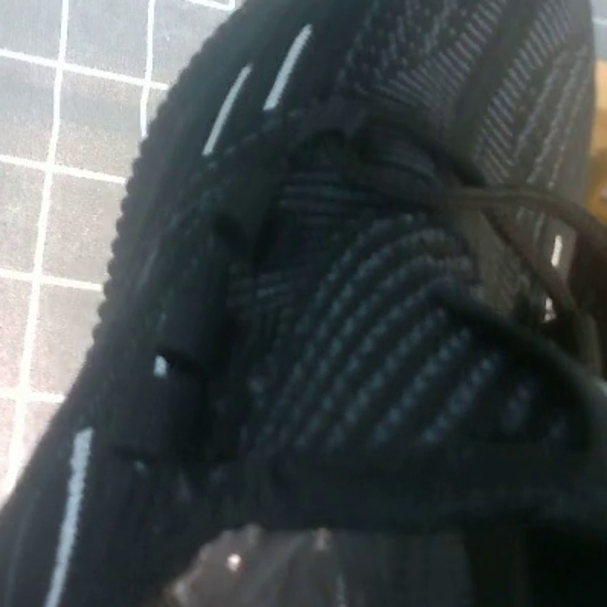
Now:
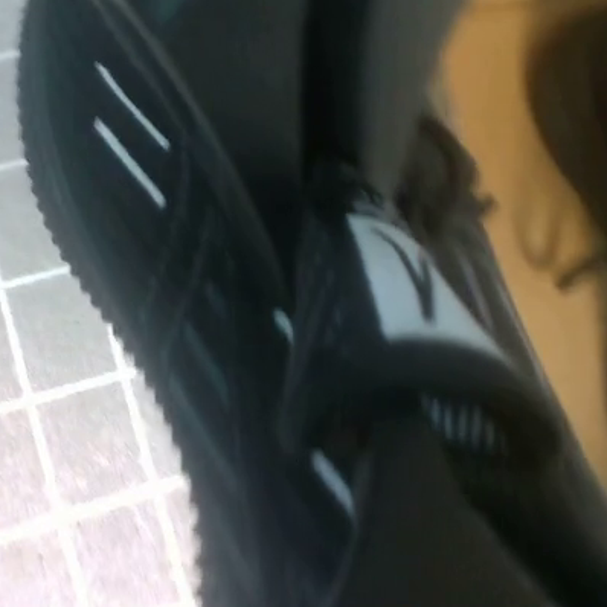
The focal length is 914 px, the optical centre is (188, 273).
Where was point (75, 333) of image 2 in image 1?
out of view
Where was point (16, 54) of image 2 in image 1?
hidden
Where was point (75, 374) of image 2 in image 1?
out of view
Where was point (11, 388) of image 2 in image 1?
out of view
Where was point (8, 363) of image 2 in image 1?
out of view
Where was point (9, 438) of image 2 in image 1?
out of view
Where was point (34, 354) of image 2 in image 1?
out of view
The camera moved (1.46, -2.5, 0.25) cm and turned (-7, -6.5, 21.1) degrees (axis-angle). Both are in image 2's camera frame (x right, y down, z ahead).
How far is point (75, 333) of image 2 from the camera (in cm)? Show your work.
In image 1: out of view, so can't triangulate
Depth by eye: about 37.2 cm
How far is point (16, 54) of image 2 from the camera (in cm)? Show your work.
In image 1: hidden, so can't triangulate
Depth by eye: about 38.6 cm
